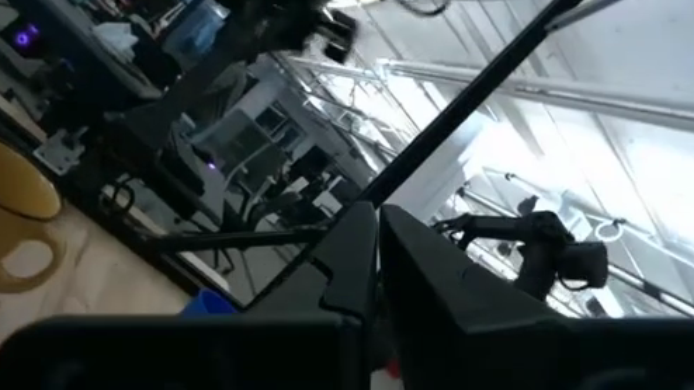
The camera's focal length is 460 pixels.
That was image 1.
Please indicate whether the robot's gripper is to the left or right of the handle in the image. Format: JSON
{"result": "right"}
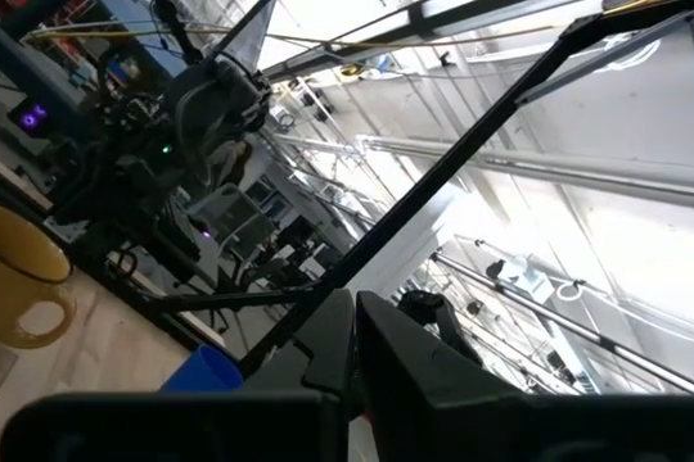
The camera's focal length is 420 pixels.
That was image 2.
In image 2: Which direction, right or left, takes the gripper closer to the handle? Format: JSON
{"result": "left"}
